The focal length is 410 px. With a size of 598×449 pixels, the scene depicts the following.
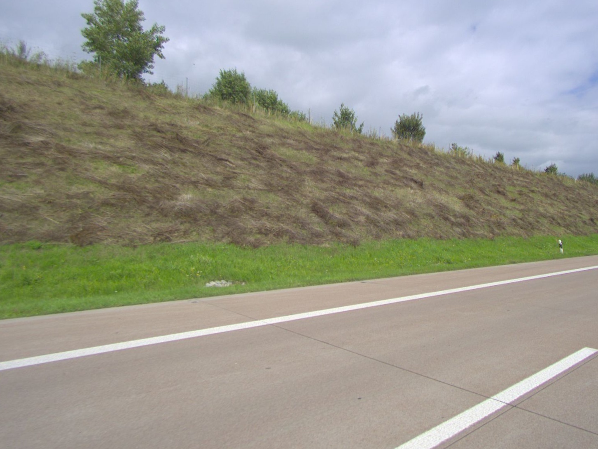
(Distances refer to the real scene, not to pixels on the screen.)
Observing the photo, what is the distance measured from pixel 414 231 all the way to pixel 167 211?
43.5ft

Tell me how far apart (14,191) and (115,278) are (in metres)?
5.08

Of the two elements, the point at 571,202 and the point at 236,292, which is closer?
the point at 236,292

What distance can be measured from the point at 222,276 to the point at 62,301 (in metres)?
5.11

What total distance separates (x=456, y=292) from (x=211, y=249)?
8172mm

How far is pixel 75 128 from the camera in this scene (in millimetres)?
17958

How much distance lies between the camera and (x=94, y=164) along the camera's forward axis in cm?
1619

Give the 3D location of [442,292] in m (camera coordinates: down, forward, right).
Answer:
(1.61, 9.91, 3.55)

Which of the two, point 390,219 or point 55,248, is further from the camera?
point 390,219

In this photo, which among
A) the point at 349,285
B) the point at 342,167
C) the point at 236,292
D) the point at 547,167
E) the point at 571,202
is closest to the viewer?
the point at 236,292

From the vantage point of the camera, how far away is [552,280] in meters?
11.3

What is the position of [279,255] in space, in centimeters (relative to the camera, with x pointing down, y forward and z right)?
(111, 1555, -73)

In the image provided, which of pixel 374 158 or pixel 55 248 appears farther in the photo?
pixel 374 158

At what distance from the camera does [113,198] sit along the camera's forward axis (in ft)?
48.2

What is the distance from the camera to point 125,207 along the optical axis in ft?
47.9

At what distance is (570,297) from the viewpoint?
862 cm

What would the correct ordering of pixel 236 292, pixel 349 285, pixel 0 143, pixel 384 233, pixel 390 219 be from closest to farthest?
pixel 236 292
pixel 349 285
pixel 0 143
pixel 384 233
pixel 390 219

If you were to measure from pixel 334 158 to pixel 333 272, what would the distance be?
14767mm

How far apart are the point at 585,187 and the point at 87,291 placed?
76.8 metres

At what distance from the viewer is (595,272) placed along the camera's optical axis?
537 inches

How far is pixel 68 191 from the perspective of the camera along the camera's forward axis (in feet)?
46.0

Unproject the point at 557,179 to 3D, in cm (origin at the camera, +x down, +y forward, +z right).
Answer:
(-667, 6064, 3974)

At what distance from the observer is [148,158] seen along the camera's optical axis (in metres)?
18.2
